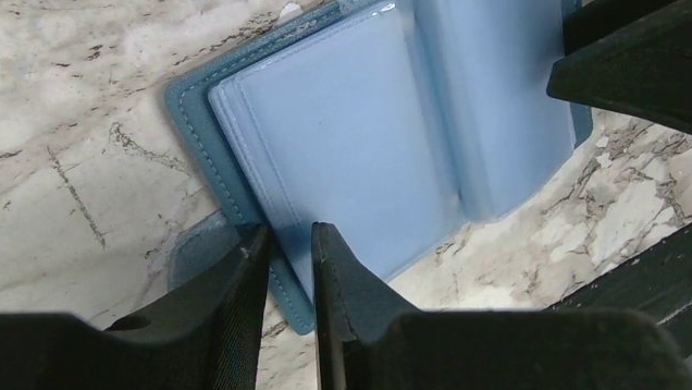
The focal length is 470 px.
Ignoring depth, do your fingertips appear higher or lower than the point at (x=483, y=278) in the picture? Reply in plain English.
The fingertips are higher in the picture.
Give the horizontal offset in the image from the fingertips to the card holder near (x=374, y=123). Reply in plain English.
27 mm to the right to line up with the card holder near (x=374, y=123).
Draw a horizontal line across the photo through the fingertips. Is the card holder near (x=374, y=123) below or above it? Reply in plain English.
In the photo, the card holder near (x=374, y=123) is above the fingertips.
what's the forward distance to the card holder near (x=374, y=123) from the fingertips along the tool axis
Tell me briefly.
Still 30 mm.
